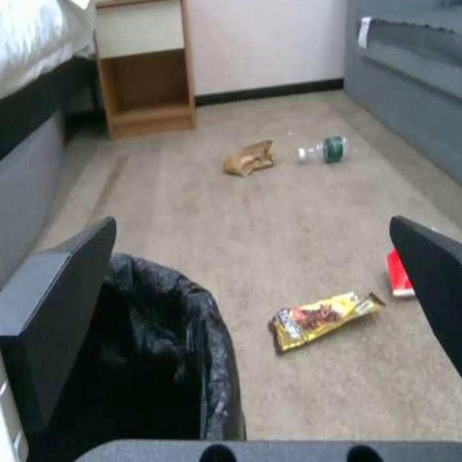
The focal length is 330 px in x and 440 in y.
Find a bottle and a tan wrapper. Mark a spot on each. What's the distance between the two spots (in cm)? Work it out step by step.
Bottle: pixel (330, 150), depth ≈ 112.9 cm
Tan wrapper: pixel (301, 325), depth ≈ 61.0 cm
Difference in the image plane ≈ 39.2 cm
Depth difference = 112.9 - 61.0 = 51.9 cm
Straight-line distance = sqrt(difference in the image plane^2 + depth difference^2) = sqrt(39.2^2 + 51.9^2) = 65.0 cm
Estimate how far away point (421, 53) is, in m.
1.040
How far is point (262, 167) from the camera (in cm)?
116.2
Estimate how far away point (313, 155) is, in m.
1.149
